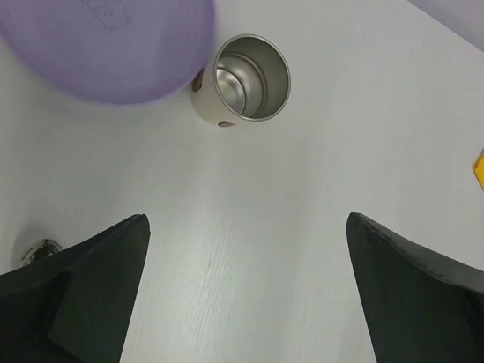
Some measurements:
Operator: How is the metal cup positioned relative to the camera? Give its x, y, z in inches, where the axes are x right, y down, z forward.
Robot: [0.2, -4.3, 14.5]
